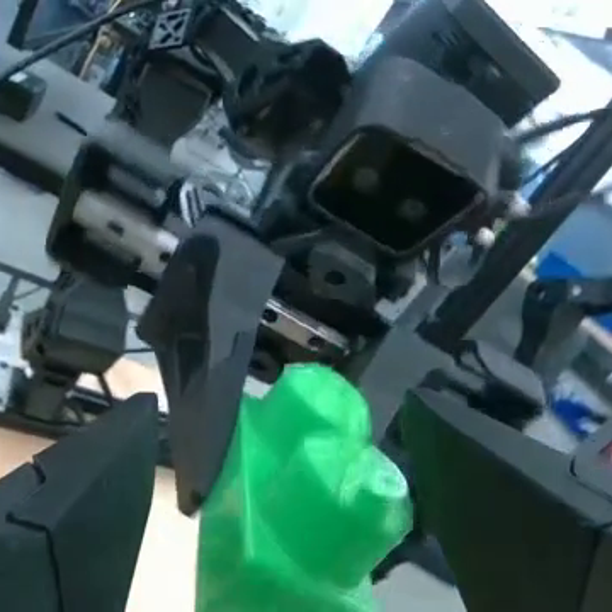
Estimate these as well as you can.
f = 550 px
Q: Quick one: in the hand's frame, is the block near (300, 468) up or down from the tool line, and how far?
A: 1.1 cm down.
Q: If I wanted my jaws lined up with the block near (300, 468), how far would I slide sideways?
A: 0.4 cm right.
